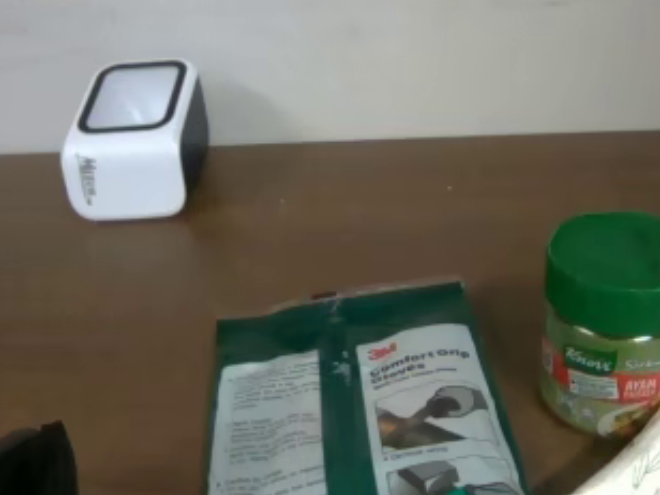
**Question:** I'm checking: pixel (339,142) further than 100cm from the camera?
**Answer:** No.

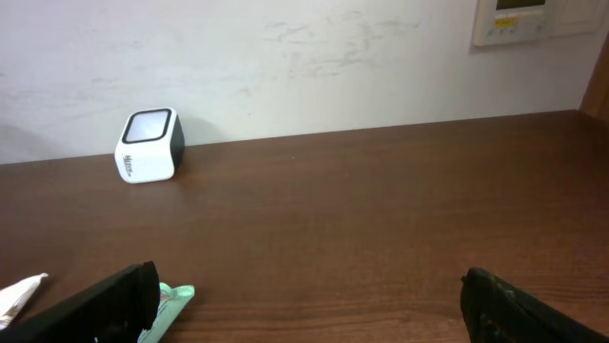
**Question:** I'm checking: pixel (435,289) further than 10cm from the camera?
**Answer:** Yes.

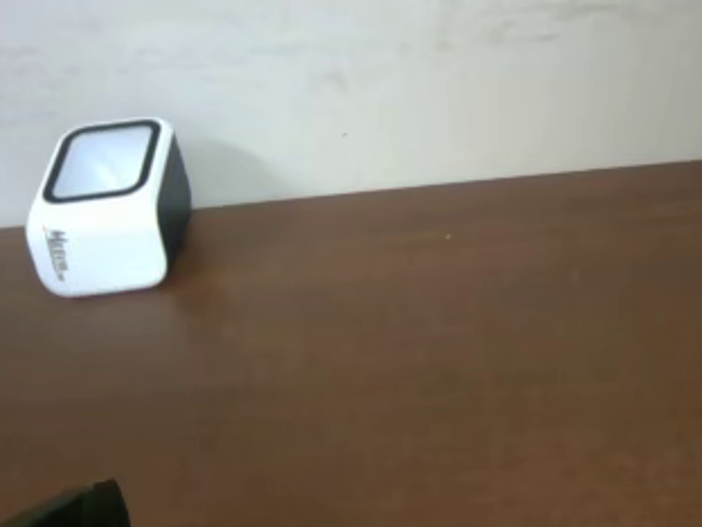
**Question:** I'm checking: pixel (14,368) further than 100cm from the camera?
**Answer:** No.

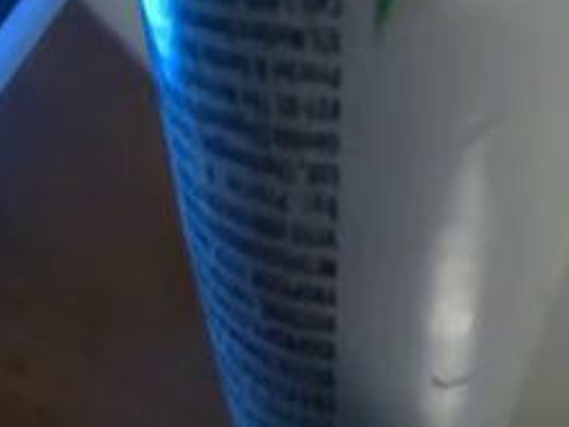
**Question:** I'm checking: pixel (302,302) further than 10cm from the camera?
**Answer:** No.

